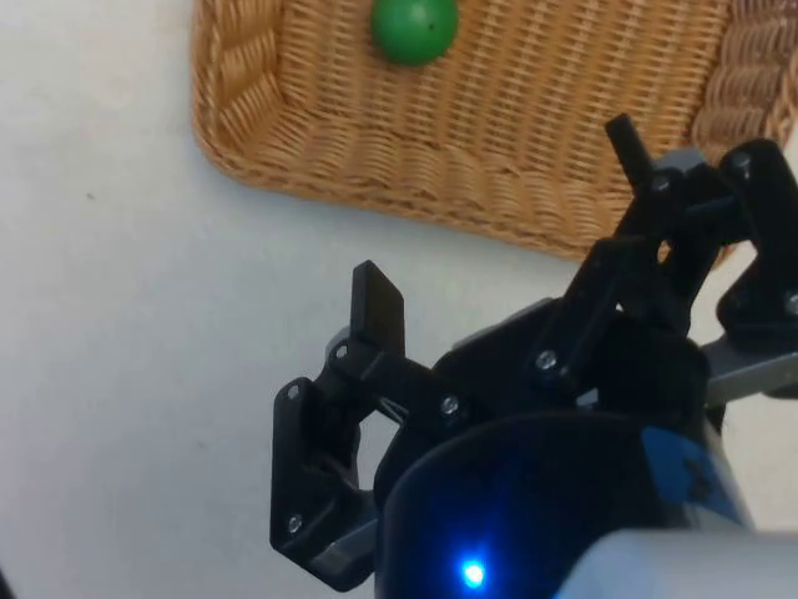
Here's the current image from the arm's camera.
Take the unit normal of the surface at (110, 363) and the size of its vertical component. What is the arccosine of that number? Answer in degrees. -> 0
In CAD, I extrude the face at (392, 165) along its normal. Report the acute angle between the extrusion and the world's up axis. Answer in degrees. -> 68
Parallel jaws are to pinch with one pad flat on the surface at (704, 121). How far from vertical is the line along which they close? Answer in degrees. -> 70
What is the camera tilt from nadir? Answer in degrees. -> 22
